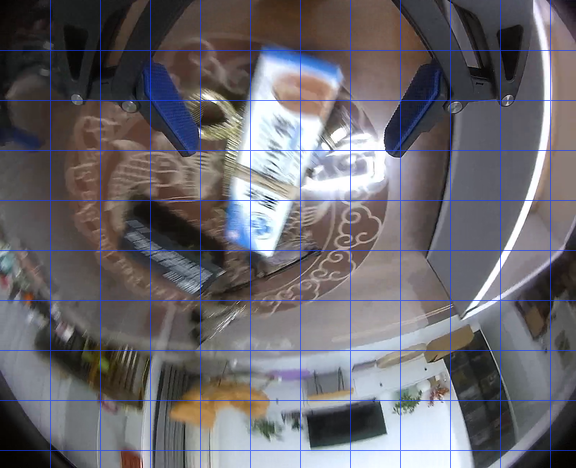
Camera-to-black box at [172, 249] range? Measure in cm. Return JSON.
{"value_cm": 17.9}
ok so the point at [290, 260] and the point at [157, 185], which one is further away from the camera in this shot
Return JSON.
{"value": "point at [290, 260]"}
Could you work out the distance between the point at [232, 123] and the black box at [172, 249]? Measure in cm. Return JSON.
{"value_cm": 12.4}
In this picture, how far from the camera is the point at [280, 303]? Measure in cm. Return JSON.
{"value_cm": 29.1}
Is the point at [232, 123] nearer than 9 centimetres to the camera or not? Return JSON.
{"value": false}
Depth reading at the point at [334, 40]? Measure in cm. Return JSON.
{"value_cm": 12.6}
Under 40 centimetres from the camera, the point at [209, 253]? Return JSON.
{"value": true}
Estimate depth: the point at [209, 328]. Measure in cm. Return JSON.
{"value_cm": 20.3}
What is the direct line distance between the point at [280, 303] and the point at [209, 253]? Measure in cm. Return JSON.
{"value_cm": 14.0}
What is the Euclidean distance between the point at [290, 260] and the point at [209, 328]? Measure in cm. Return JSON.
{"value_cm": 11.9}
